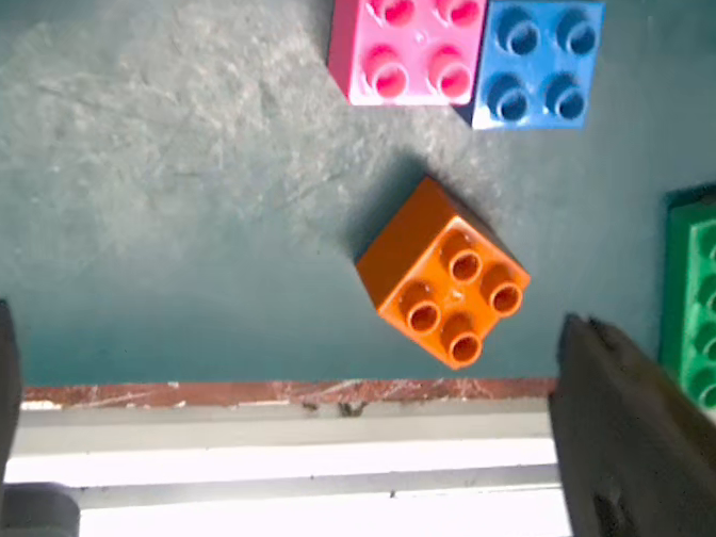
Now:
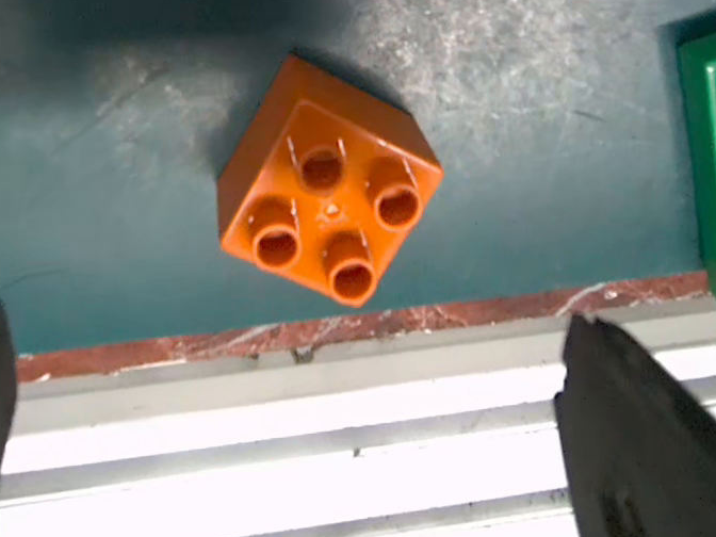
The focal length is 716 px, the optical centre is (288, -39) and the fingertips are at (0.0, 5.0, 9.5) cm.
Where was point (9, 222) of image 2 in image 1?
[200, 272]
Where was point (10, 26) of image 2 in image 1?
[247, 127]
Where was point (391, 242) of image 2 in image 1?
[489, 323]
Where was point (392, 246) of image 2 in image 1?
[488, 327]
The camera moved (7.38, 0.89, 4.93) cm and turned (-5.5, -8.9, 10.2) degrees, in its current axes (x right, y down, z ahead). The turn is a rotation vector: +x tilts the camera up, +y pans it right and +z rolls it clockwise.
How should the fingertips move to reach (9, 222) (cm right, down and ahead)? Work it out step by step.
Same point in image 1: (200, 272)
Lens distortion: small
Without the rotation = (200, 272) rotated by (5.5, 8.9, -10.2) degrees = (361, 194)
Shift in x = 361 - 9 = 352 px
Pixels from centre = 361 - 288 = 73 px
Depth = (focal length * move right - pixels from centre * move ahead) / shift = (716 * 7.38 - 73 * 4.93) / 352 = (5284.08 - 359.89) / 352 = 4924.19 / 352 = 14.0 cm
Right of the camera ~ -5.5 cm
Down from the camera ~ 4.8 cm
Offset = (right, down, depth) - fingertips = (-5.5, 4.8, 14.0) - (0.0, 5.0, 9.5) = (-5.5, -0.2, 4.5) cm
Between the fingers? no
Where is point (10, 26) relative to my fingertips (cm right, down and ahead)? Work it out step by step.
Same point in image 1: (247, 127)
Lens distortion: small
Without the rotation = (247, 127) rotated by (5.5, 8.9, -10.2) degrees = (381, 52)
Shift in x = 381 - 10 = 371 px
Pixels from centre = 381 - 288 = 93 px
Depth = (focal length * move right - pixels from centre * move ahead) / shift = (716 * 7.38 - 93 * 4.93) / 371 = (5284.08 - 458.49) / 371 = 4825.59 / 371 = 13.0 cm
Right of the camera = (x - centre x) * depth / focal length = (10 - 288) * 13.0 / 716 = -5.0 cm
Down from the camera = (y - centre y) * depth / focal length = (26 - (-39)) * 13.0 / 716 = 1.2 cm
Offset = (right, down, depth) - fingertips = (-5.0, 1.2, 13.0) - (0.0, 5.0, 9.5) = (-5.0, -3.8, 3.5) cm
Between the fingers? no
